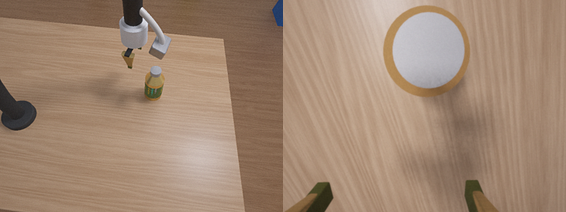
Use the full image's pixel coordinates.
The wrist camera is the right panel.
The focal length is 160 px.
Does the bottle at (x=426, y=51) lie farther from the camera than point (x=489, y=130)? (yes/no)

no

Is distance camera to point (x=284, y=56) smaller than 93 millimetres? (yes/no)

no

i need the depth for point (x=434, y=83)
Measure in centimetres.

Roughly 6.9 centimetres from the viewpoint.

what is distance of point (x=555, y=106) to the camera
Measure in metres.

Approximately 0.195 metres.

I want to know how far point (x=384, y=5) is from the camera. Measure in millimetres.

I'd estimate 162 millimetres.

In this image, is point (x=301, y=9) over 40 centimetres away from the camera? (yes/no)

no

